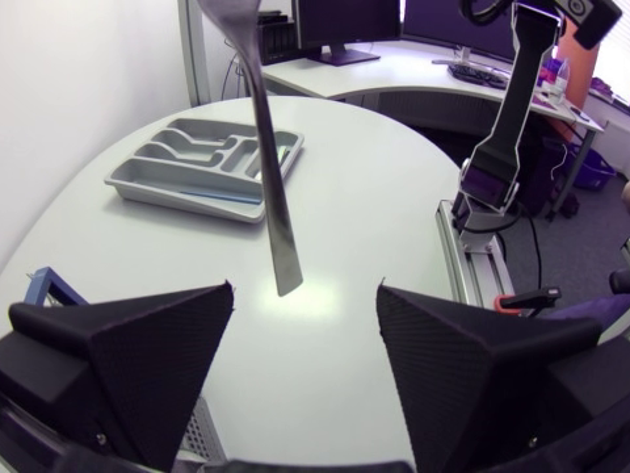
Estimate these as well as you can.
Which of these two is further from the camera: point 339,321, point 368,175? point 368,175
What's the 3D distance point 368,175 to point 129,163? 51.3 cm
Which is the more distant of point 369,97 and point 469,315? point 369,97
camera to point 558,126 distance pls 124.3 cm
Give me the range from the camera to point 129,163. 53.8 cm
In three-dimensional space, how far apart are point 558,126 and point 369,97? 136.6 cm
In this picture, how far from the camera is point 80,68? 53.0 cm
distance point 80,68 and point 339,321 89.5 cm
